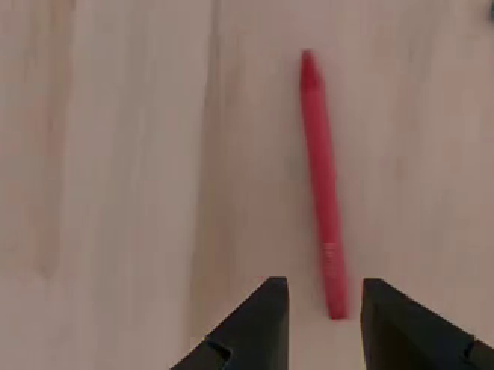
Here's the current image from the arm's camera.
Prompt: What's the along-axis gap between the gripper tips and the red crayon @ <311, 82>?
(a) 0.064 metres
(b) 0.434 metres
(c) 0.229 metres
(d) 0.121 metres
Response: a

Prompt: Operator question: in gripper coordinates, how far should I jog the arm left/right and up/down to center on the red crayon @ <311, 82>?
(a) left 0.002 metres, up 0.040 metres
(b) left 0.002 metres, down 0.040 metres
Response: a

